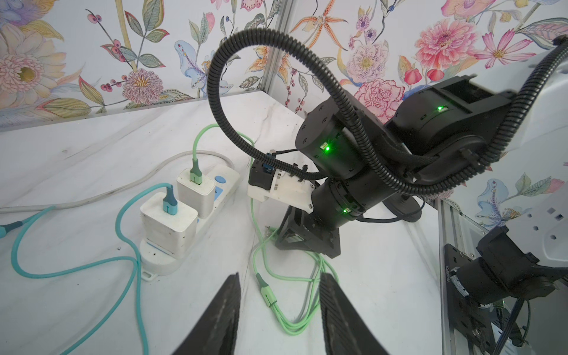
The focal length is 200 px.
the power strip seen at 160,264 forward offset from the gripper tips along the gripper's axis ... 10.1 cm
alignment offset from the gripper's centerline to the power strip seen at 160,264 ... 14.1 cm left; 10.7 cm down
